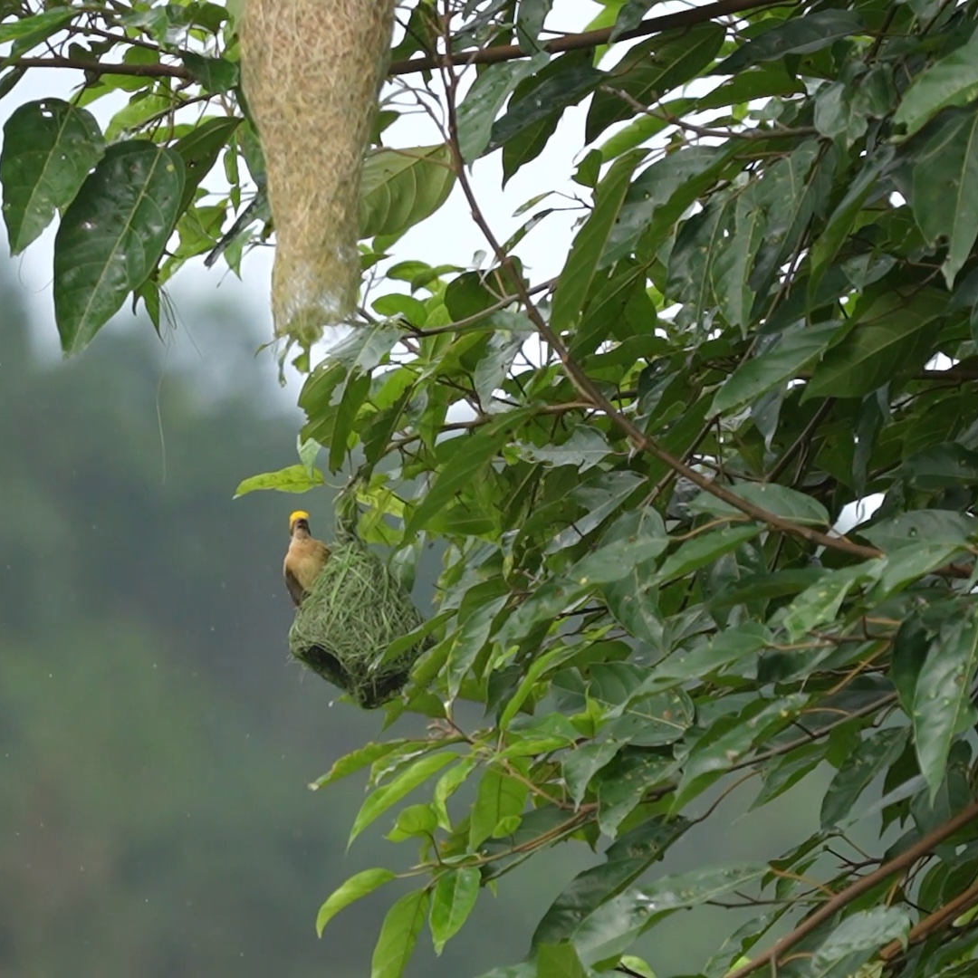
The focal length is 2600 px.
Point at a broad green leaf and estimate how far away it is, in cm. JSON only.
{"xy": [112, 236], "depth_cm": 262.9}
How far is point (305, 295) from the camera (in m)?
2.684
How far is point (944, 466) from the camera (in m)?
2.722
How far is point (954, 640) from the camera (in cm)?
237.7
